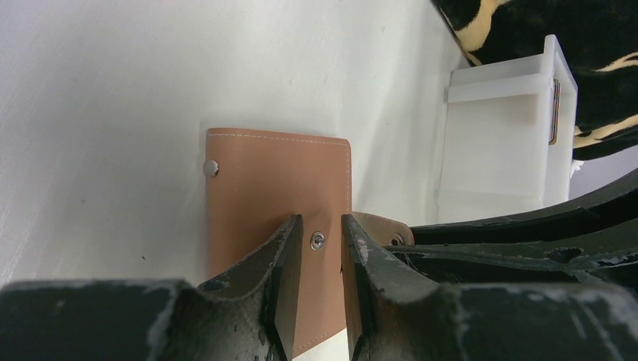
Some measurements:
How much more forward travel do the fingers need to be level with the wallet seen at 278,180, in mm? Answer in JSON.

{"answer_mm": 9}

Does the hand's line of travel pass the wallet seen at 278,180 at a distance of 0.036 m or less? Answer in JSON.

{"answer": true}

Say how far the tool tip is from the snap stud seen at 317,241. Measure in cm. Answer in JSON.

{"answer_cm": 1.4}

